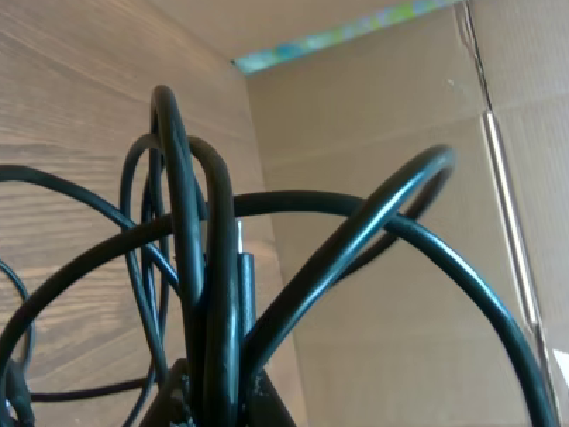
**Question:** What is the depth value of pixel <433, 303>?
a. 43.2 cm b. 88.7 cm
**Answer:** b

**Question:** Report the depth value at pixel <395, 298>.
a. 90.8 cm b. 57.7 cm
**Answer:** a

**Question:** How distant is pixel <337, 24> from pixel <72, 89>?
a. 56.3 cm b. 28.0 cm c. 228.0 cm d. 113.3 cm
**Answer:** a

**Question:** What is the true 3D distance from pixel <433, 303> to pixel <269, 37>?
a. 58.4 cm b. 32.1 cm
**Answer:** a

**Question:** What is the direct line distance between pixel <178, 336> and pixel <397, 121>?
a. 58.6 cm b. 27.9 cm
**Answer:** a

